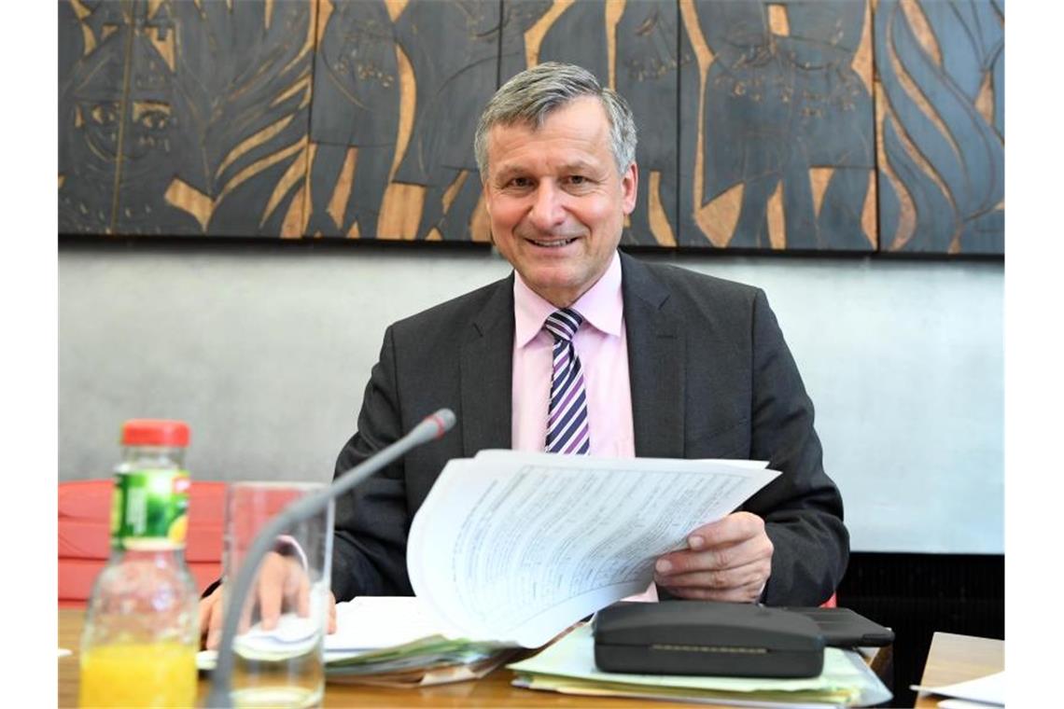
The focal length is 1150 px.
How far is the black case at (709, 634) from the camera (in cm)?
95.7
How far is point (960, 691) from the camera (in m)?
0.991
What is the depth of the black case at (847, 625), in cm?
115.4
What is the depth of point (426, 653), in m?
1.002
